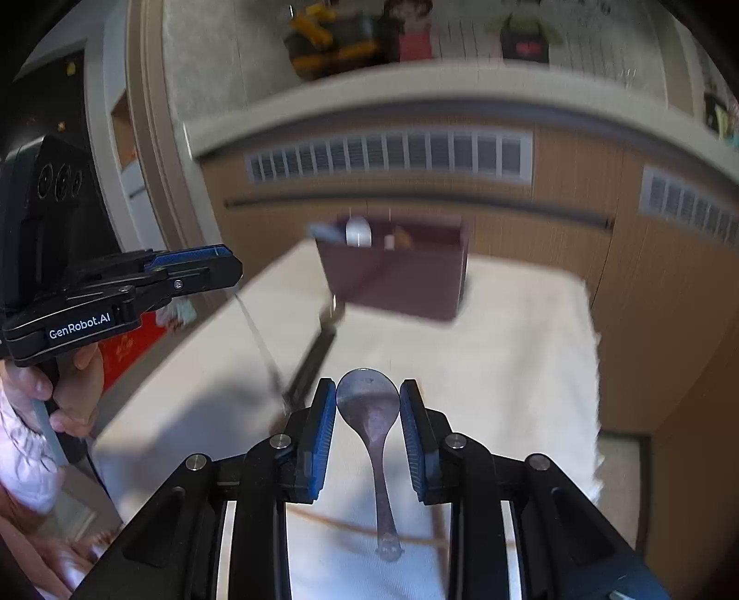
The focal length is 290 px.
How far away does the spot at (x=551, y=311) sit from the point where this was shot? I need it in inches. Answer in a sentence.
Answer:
The depth is 12.5 in.
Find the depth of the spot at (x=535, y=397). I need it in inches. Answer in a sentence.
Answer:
It's about 9.1 in away.
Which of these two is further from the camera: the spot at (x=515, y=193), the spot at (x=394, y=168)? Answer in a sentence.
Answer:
The farther one is the spot at (x=394, y=168).
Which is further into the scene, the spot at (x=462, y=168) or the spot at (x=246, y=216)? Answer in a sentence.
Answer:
The more distant is the spot at (x=246, y=216).
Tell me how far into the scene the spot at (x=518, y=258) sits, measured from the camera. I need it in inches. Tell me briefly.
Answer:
16.7 in, roughly.
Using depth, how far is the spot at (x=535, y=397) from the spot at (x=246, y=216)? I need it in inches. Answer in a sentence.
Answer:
That's roughly 28.3 in.
